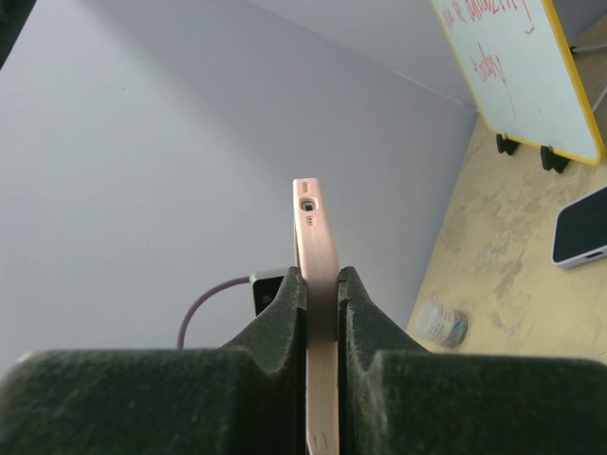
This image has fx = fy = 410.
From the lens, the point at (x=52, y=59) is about 81.9 cm away.
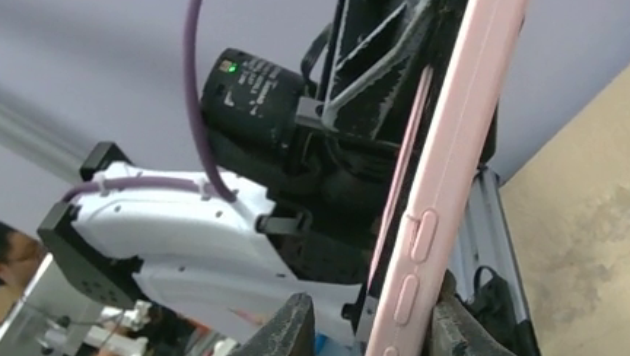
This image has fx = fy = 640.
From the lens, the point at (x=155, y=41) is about 72.4 cm away.
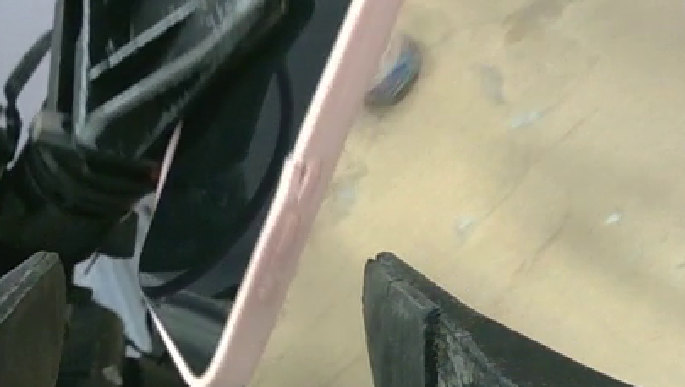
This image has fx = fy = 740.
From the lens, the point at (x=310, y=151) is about 16.9 cm away.
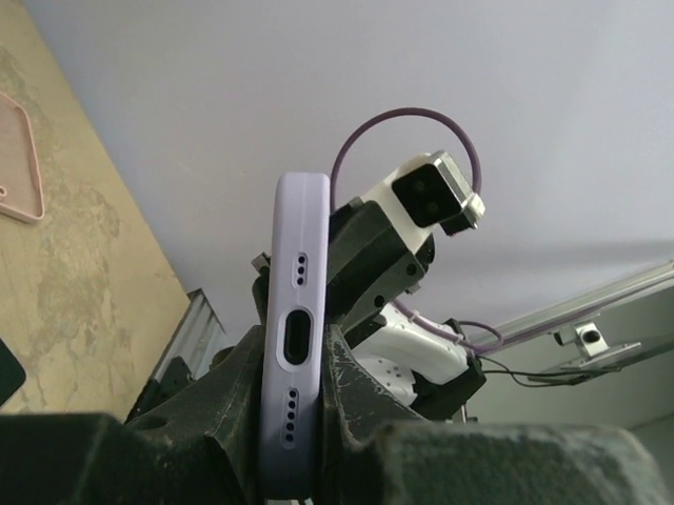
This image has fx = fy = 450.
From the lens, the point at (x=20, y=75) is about 53.8 cm away.
